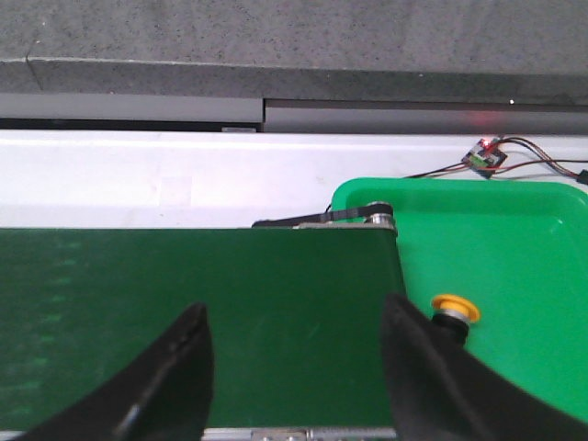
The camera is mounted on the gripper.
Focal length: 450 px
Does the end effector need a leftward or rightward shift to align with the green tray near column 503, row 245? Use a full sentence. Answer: To reach the green tray near column 503, row 245, the hand has to go right.
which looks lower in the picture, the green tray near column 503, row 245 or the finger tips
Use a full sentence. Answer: The finger tips are lower in the picture.
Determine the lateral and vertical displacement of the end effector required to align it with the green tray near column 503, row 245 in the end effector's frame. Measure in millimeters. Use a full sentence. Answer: The alignment correction needed for the green tray near column 503, row 245 in the gripper's own frame is 199 millimeters right and 115 millimeters down.
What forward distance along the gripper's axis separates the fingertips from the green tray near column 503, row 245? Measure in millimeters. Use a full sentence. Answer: The forward offset of the green tray near column 503, row 245 from the gripper's fingertips along the approach axis is 302 millimeters.
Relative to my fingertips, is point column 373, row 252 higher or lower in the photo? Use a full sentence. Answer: Point column 373, row 252 is higher in the photo.
